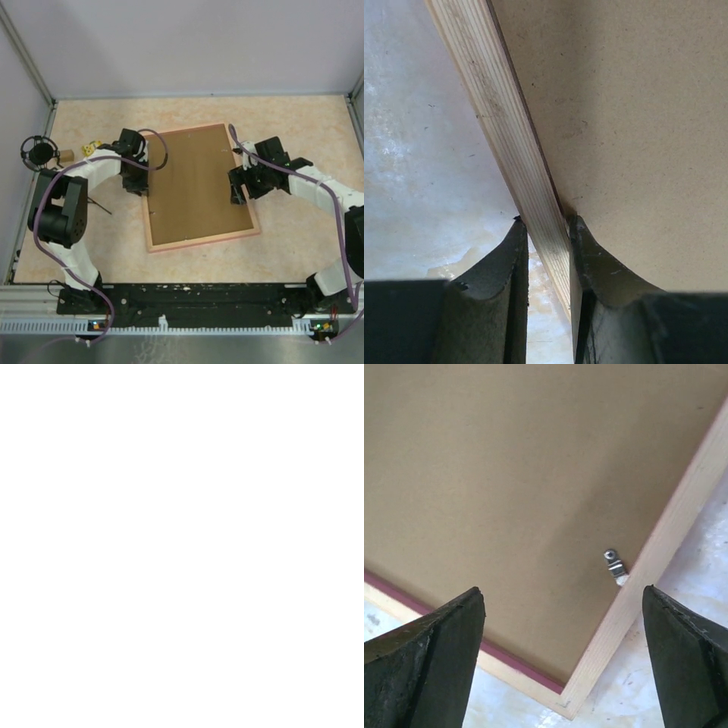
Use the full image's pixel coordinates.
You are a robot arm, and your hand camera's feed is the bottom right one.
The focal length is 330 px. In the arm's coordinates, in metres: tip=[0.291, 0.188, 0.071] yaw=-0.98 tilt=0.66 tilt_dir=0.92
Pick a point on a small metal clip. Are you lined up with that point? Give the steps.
Small metal clip: pixel (615, 567)
Going straight down, the gripper lands at: (587, 559)
Offset right in the picture ≈ 0.018 m
Offset up in the picture ≈ -0.004 m
Picture right, in the arm's axes = (cos(yaw), sin(yaw)) = (cos(-0.98), sin(-0.98)) = (0.557, -0.830)
Picture up, in the arm's axes = (-sin(yaw), cos(yaw)) = (0.830, 0.557)
Move = offset right · picture right + offset up · picture up = 0.018 · (0.557, -0.830) + (-0.004) · (0.830, 0.557) = (0.007, -0.017) m
Goal = tip + move = (0.291, 0.188) + (0.007, -0.017) = (0.298, 0.171) m
Length of the move = √(0.007² + (-0.017)²) = 0.018 m
Lined up (within 0.02 m)? 0.018 < 0.02, so yes
